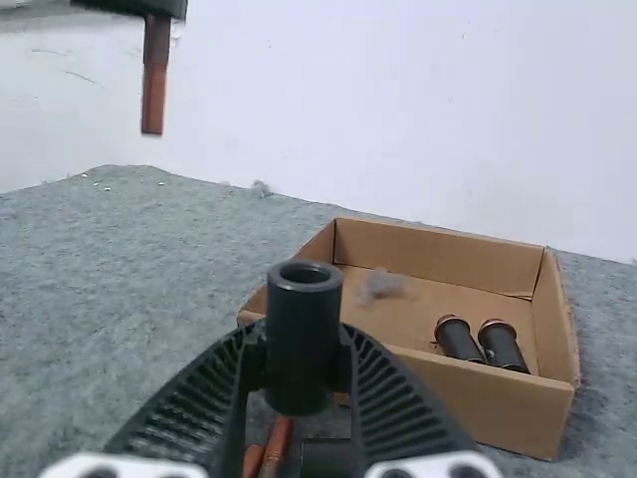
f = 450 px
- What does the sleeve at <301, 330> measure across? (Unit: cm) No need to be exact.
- 2 cm
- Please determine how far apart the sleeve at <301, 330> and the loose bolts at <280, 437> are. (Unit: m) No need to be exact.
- 0.12 m
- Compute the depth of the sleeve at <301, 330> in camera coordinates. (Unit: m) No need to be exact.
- 0.11 m
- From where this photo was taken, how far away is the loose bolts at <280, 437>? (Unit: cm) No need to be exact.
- 20 cm
